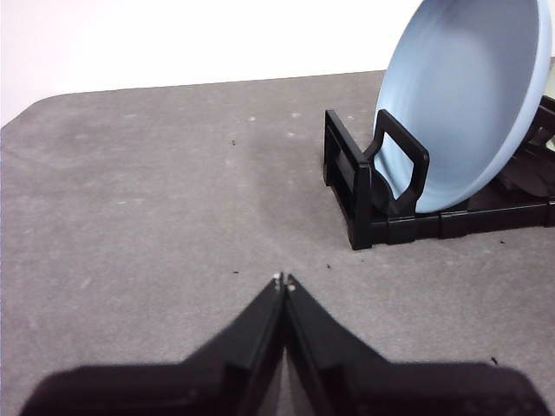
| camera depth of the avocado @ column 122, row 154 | No avocado in view |
| the blue plate @ column 468, row 95 camera distance | 12.5 inches |
| d(the spot at pixel column 483, row 145, the spot at pixel column 58, row 227) | 14.5 inches |
